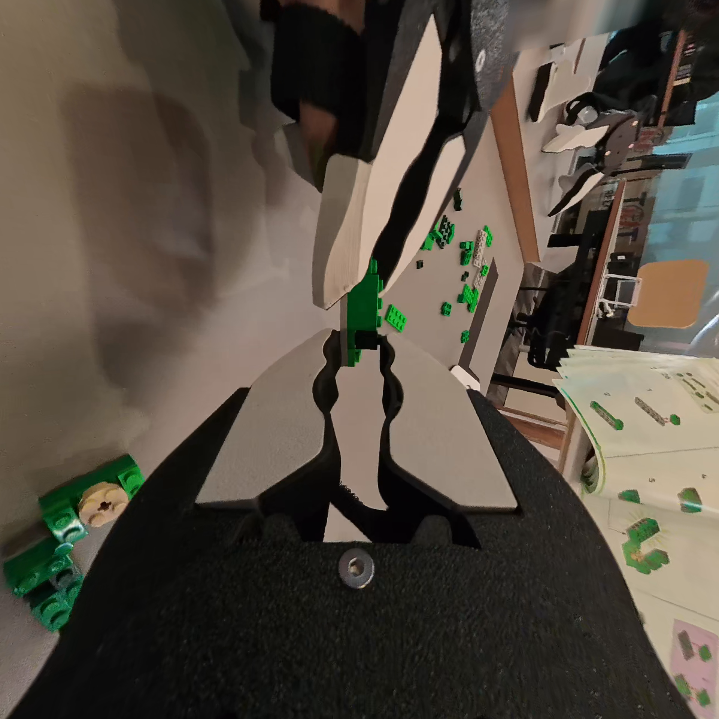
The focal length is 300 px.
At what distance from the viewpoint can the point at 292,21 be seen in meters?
0.09

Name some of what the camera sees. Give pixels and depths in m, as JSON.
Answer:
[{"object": "open instruction booklet", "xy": [642, 486], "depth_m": 0.295}]

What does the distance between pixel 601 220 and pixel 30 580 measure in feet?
7.52

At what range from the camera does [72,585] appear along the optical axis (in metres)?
0.12

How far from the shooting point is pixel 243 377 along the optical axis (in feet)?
0.60

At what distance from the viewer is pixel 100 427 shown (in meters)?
0.14

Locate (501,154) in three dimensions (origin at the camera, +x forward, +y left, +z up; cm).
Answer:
(41.6, -19.7, 28.2)

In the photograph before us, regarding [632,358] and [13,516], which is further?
[632,358]

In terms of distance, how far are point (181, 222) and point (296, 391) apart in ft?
0.37

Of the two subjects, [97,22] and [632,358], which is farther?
[632,358]

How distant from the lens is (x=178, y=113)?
135 millimetres

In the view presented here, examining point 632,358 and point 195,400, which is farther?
point 632,358

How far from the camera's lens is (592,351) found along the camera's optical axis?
38.9 centimetres

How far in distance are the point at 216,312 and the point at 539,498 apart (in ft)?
0.54

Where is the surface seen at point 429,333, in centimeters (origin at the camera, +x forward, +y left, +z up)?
(36.2, -8.4, 3.1)

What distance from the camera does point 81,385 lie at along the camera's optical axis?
12.7 cm

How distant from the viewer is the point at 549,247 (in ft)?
6.85

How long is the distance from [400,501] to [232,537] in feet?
0.12
